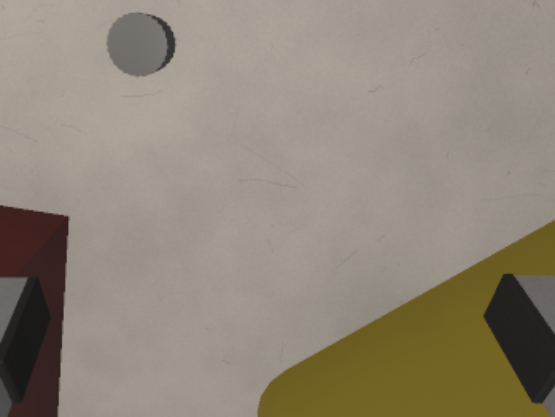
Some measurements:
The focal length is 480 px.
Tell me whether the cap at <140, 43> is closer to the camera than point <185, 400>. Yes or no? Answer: yes
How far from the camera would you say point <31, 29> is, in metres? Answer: around 0.145 metres
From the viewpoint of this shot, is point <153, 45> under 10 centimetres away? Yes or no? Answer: no
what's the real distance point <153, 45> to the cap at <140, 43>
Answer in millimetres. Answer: around 4 millimetres
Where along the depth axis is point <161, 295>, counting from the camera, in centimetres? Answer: around 18.1 centimetres
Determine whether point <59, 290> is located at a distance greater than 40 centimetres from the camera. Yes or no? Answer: no
